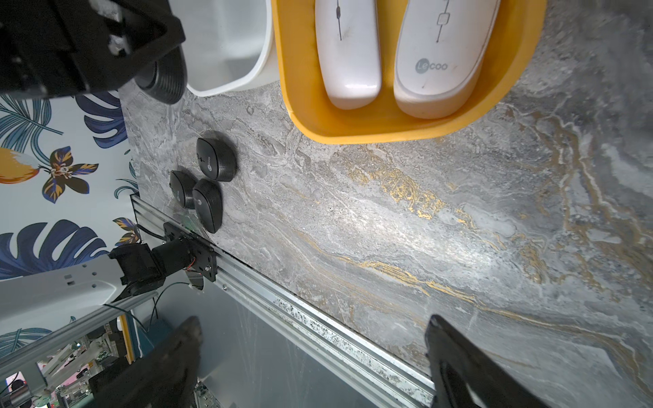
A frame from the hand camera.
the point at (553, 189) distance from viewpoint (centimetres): 16.6
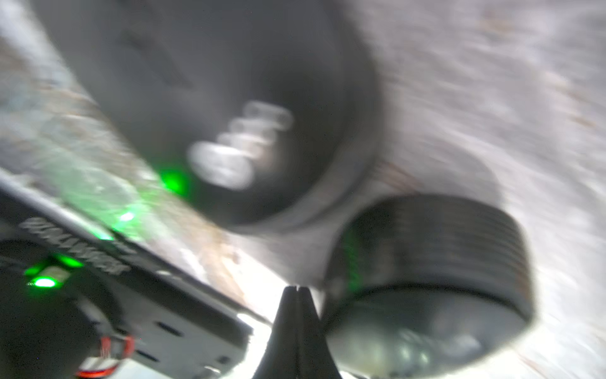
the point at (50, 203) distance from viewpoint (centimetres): 9.5
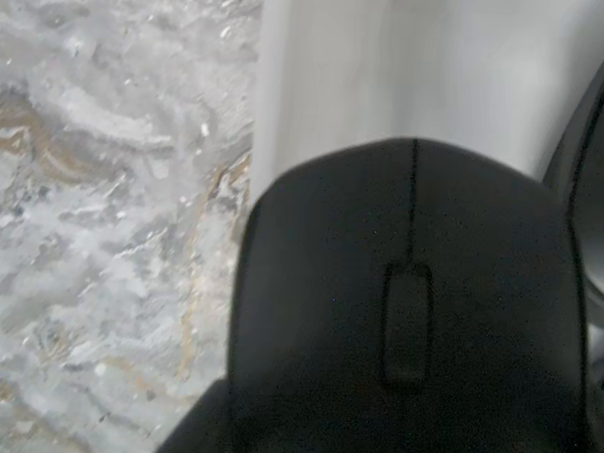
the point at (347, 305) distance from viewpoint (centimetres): 7.8
